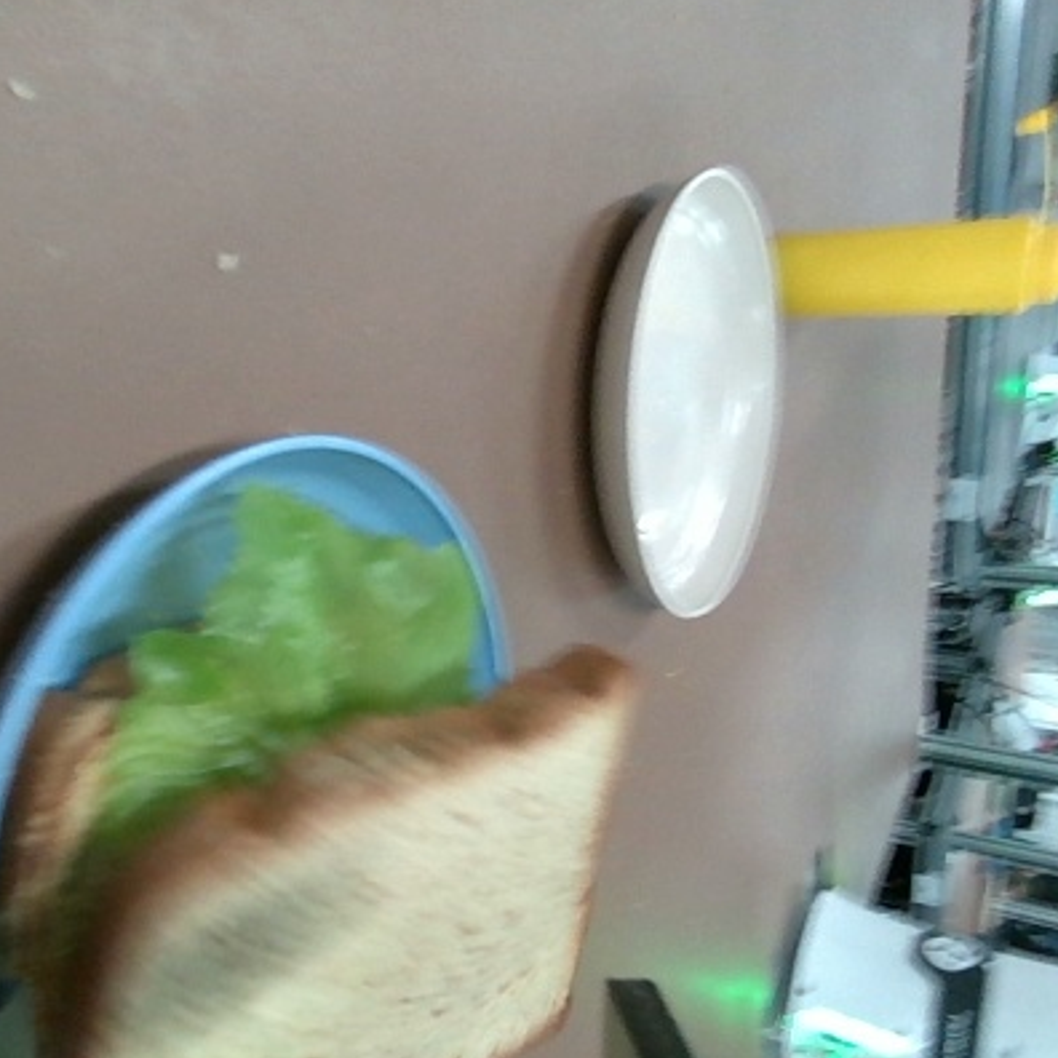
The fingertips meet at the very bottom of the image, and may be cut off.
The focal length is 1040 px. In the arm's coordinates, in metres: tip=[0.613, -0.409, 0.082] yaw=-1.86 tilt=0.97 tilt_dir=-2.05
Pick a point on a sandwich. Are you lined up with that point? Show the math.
Sandwich: at (279, 939)
Going straight down, the gripper lands at: (160, 939)
Error right in the picture ≈ 0.023 m
Error up in the picture ≈ -0.009 m
Picture right, in the arm's axes = (cos(yaw), sin(yaw)) = (cos(-1.86), sin(-1.86)) = (-0.285, -0.958)
Picture up, in the arm's axes = (-sin(yaw), cos(yaw)) = (0.958, -0.285)
Move = error right * picture right + error up * picture up = 0.023 * (-0.285, -0.958) + (-0.009) * (0.958, -0.285) = (-0.015, -0.019) m
Goal = tip + move = (0.613, -0.409) + (-0.015, -0.019) = (0.598, -0.428) m
Distance to move = sqrt((-0.015)^2 + (-0.019)^2) = 0.024 m
Lined up (within 0.02 m)? 0.024 >= 0.02, so no
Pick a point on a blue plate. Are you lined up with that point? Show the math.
Blue plate: at (148, 575)
Going straight down, the gripper lands at: (160, 939)
Error right in the picture ≈ 0.038 m
Error up in the picture ≈ 0.056 m
Picture right, in the arm's axes = (cos(yaw), sin(yaw)) = (cos(-1.86), sin(-1.86)) = (-0.285, -0.958)
Picture up, in the arm's axes = (-sin(yaw), cos(yaw)) = (0.958, -0.285)
Move = error right * picture right + error up * picture up = 0.038 * (-0.285, -0.958) + 0.056 * (0.958, -0.285) = (0.043, -0.052) m
Goal = tip + move = (0.613, -0.409) + (0.043, -0.052) = (0.656, -0.461) m
Distance to move = sqrt(0.043^2 + (-0.052)^2) = 0.067 m
Lined up (within 0.02 m)? 0.067 >= 0.02, so no
